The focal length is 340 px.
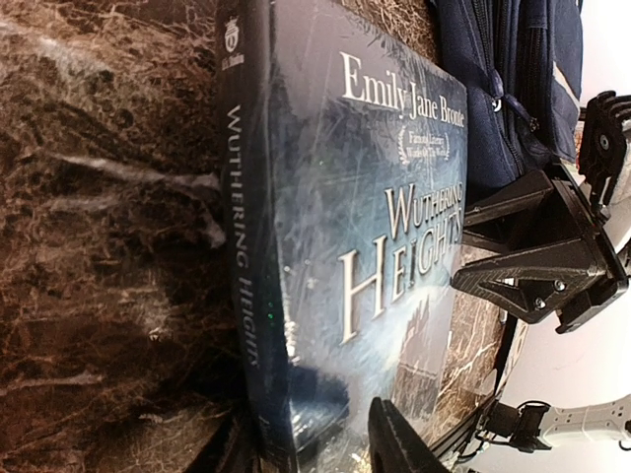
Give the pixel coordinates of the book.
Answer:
[375, 217]

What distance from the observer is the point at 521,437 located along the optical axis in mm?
441

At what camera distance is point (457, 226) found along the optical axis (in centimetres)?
16.2

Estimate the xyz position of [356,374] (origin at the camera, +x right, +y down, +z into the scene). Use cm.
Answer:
(1.4, 4.0, 9.2)

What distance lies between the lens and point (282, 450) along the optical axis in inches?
2.93

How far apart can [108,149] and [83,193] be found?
0.012m

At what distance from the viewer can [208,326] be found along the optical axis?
0.097 m

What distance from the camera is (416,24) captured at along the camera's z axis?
0.149 m

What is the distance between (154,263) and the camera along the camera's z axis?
0.271 ft

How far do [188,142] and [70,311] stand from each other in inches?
2.10

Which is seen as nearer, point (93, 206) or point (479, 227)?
point (93, 206)

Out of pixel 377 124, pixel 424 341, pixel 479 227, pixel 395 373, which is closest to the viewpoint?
pixel 377 124

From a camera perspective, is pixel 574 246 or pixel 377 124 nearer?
pixel 377 124

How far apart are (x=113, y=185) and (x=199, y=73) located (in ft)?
0.123

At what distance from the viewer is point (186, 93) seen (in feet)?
0.261

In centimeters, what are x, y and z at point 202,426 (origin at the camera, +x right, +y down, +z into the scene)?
(-3.6, 6.5, 10.1)

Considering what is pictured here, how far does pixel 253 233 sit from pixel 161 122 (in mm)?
42

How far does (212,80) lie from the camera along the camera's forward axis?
84 mm
